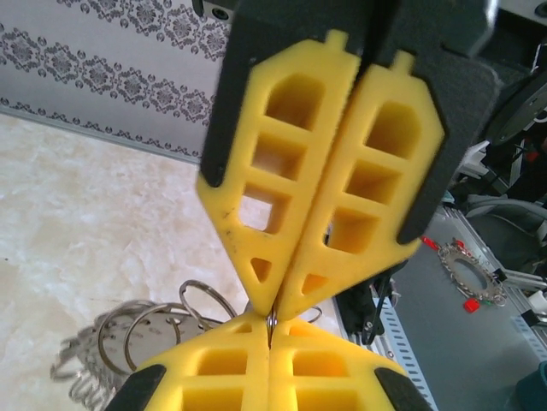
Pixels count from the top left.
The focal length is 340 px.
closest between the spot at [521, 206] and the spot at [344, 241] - the spot at [344, 241]
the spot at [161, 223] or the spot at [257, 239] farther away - the spot at [161, 223]
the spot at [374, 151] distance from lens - 72 mm
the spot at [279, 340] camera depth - 75 mm
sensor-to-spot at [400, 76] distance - 68 mm
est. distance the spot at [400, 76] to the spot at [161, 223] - 488 mm
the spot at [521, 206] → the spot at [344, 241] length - 1292 mm
